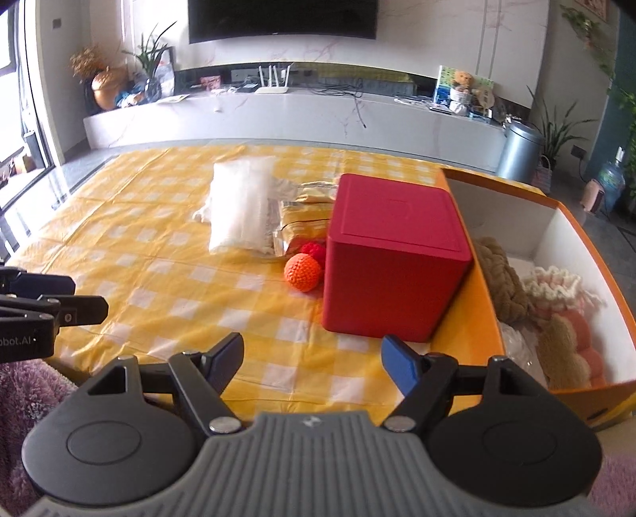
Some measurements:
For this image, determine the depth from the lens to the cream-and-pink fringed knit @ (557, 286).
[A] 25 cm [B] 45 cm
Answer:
[A]
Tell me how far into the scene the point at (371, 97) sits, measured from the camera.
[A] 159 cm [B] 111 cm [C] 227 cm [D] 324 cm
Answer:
[A]
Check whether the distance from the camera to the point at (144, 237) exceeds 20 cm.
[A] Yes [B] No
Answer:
[A]
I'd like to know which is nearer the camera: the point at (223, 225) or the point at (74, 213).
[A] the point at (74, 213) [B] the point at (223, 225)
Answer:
[B]
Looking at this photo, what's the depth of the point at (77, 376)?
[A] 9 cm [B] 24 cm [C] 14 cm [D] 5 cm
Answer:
[B]
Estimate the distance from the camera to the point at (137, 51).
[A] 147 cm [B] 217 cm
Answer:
[A]
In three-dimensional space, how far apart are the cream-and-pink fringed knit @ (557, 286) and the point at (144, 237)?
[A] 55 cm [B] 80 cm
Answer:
[A]
